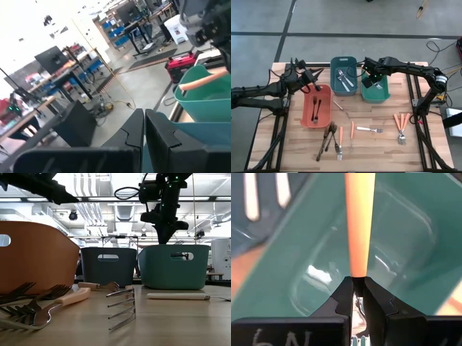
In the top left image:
Could you work out the distance between the spot at pixel (100, 12) and the spot at pixel (134, 82)?
A: 1.36 m
B: 3.54 m
C: 2.20 m
D: 0.85 m
B: 3.54 m
Which of the spot at pixel (100, 12) and the orange handle at (205, 79) is at the greater distance from the camera?
A: the orange handle at (205, 79)
B: the spot at pixel (100, 12)
B: the spot at pixel (100, 12)
Which one is more distant from the lens: the spot at pixel (134, 82) or the spot at pixel (136, 98)?
A: the spot at pixel (134, 82)
B: the spot at pixel (136, 98)
A: the spot at pixel (134, 82)
Figure out whether the spot at pixel (150, 88) or the spot at pixel (28, 83) is nearer the camera.
A: the spot at pixel (28, 83)
B: the spot at pixel (150, 88)
B: the spot at pixel (150, 88)
Using depth, how far is the orange handle at (205, 79) from the spot at pixel (28, 83)?
A: 8.84 m
B: 4.45 m
C: 2.24 m
B: 4.45 m
